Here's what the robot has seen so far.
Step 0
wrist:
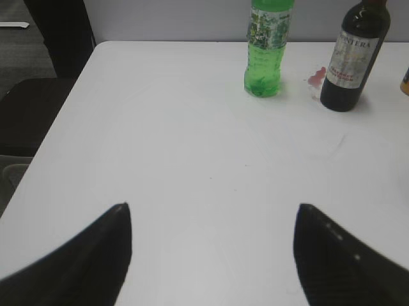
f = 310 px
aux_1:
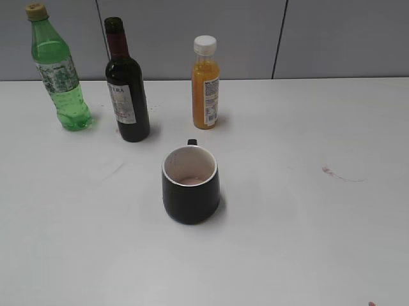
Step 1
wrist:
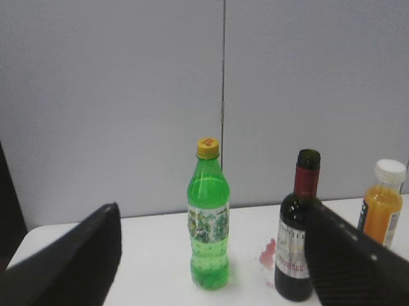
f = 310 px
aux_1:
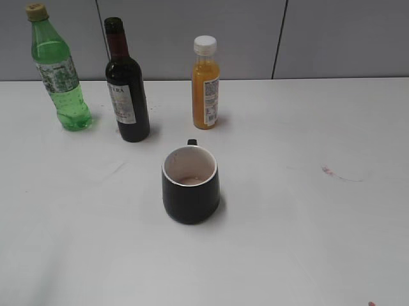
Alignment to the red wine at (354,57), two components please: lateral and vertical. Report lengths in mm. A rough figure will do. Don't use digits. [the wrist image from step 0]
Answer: Right: one hundred ninety-five millimetres / up: thirty-three millimetres
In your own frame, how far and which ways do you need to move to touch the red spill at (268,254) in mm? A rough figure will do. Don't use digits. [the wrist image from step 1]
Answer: Right: ninety-eight millimetres / down: two hundred eighty-two millimetres / forward: three hundred twenty-four millimetres
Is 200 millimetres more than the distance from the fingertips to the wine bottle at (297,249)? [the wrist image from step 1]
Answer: No
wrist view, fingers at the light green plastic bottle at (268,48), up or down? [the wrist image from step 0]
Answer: Up
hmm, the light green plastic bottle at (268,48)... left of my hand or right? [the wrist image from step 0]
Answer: Right
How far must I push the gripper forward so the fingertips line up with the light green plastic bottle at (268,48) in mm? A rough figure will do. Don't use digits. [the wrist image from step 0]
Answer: Three hundred seventy-four millimetres
